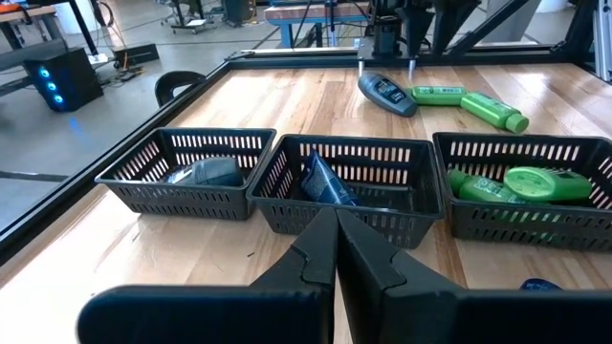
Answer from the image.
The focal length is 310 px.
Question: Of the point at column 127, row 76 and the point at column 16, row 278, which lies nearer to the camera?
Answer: point at column 16, row 278

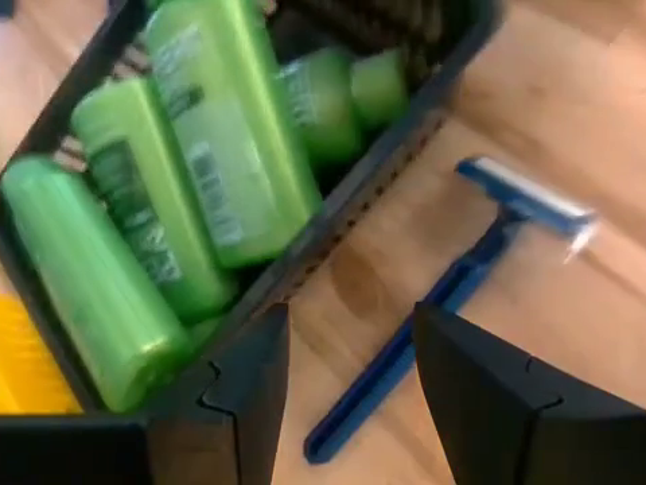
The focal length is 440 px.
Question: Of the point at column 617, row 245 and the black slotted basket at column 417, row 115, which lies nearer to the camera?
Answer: black slotted basket at column 417, row 115

